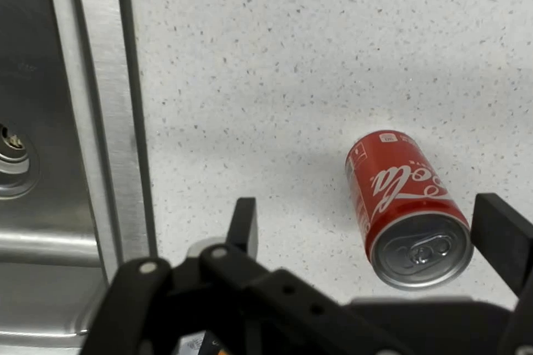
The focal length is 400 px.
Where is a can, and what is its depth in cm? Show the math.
Position in the image: (413, 225)
Opposite edges: (357, 221), (450, 196)
Apparent size = √((450 - 357)² + (221 - 196)²) = 96 px
True size ≈ 5.2 cm
Distance = focal length × true size / apparent size = 400 × 5.2 / 96 = 21.7 cm
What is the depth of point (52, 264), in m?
0.481
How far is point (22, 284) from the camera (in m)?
0.452
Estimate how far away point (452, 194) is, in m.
0.317
